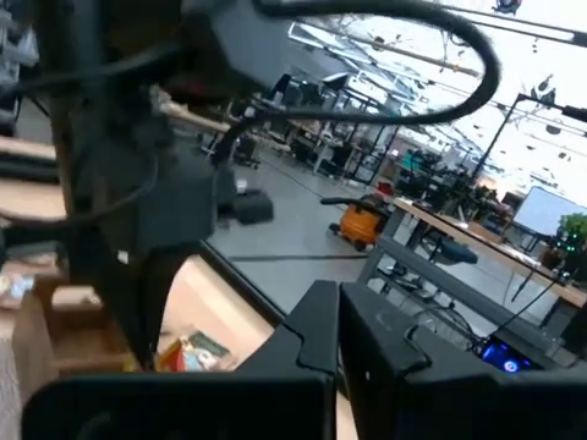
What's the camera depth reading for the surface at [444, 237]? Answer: about 3.24 m
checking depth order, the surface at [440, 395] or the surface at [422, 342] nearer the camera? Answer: the surface at [440, 395]
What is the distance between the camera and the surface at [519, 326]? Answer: about 2.13 m
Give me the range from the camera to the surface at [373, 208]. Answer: about 3.90 m
